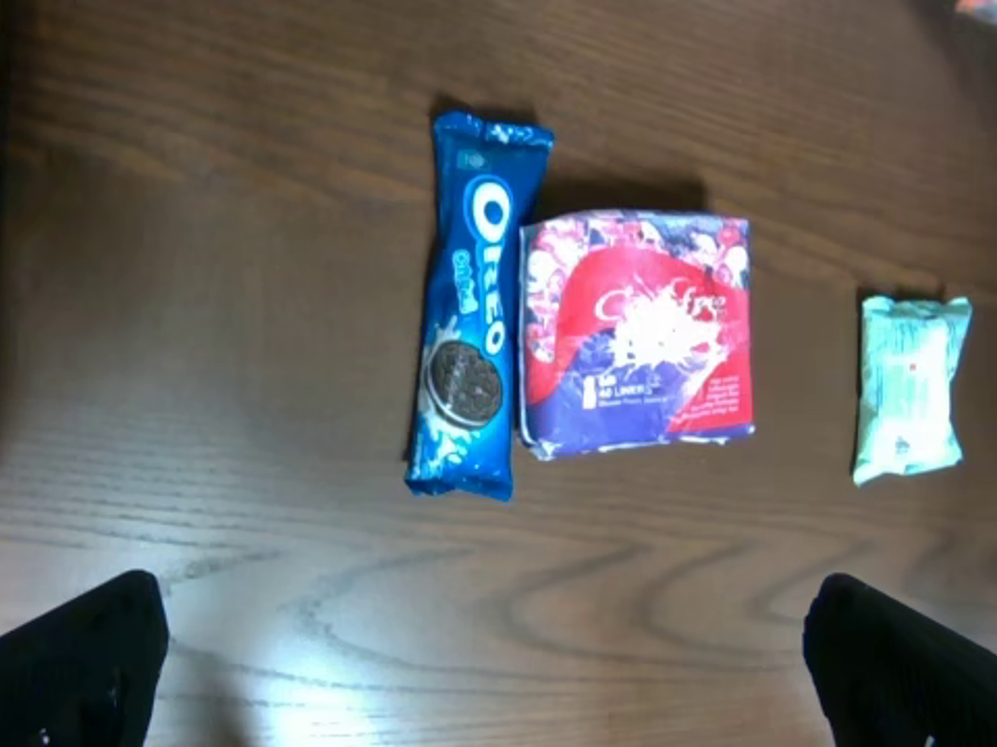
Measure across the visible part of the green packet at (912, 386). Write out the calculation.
Real size ≈ 12.2 cm
Edge pixels: (908, 474), (917, 302)
Apparent size = √((917 - 908)² + (474 - 302)²) = 172 px
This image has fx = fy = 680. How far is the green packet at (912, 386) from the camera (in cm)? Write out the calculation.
Distance = focal length × real size / apparent size = 680 × 12.2 / 172 = 48.2 cm
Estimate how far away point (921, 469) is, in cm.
48.0
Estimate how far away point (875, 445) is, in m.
0.464
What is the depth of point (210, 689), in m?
0.345
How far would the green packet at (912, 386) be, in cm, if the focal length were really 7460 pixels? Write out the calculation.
Distance = focal length × real size / apparent size = 7460 × 12.2 / 172 = 529.1 cm
